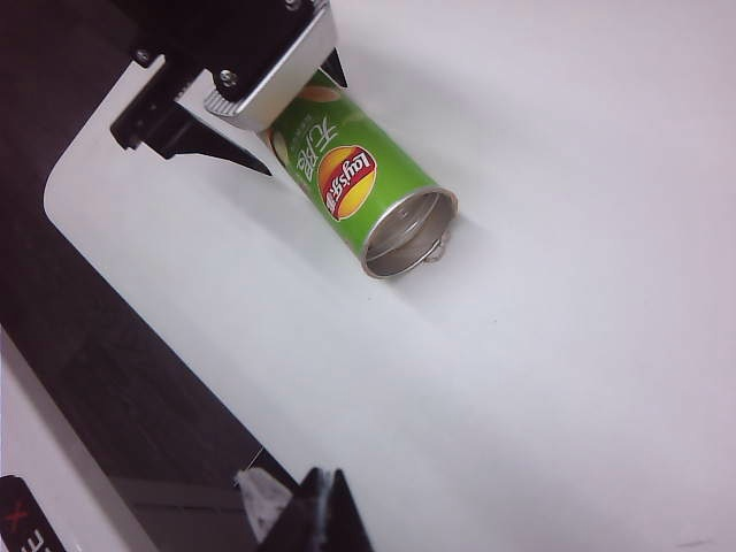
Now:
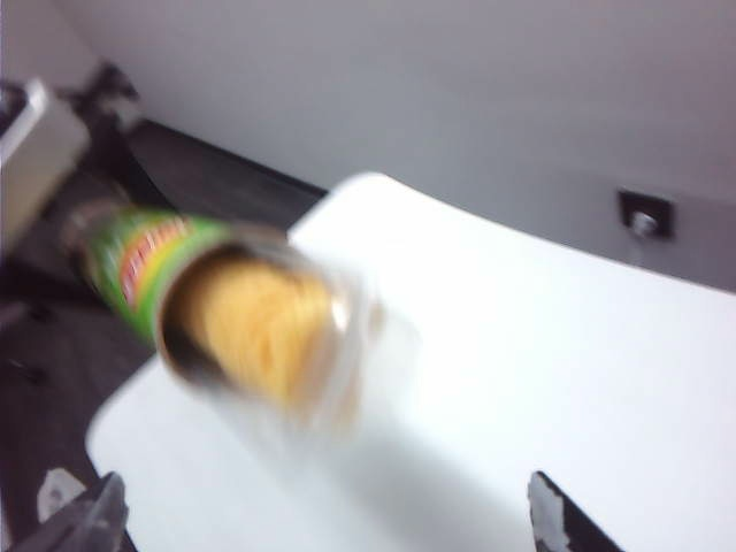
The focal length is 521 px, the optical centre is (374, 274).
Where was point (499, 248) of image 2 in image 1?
out of view
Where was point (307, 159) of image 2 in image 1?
out of view
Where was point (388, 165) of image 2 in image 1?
out of view
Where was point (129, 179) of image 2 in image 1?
out of view
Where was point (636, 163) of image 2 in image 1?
out of view
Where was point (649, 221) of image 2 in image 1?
out of view
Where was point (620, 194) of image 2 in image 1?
out of view
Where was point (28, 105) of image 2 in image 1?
out of view
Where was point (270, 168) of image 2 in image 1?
out of view
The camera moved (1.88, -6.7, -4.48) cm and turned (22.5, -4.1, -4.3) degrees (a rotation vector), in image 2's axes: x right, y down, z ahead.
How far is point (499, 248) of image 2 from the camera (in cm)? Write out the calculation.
Match in image 1: out of view, so can't triangulate
Depth by eye ≈ 52.2 cm
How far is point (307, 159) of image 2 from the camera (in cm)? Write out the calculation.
Match in image 1: out of view, so can't triangulate
Depth by eye ≈ 183.0 cm
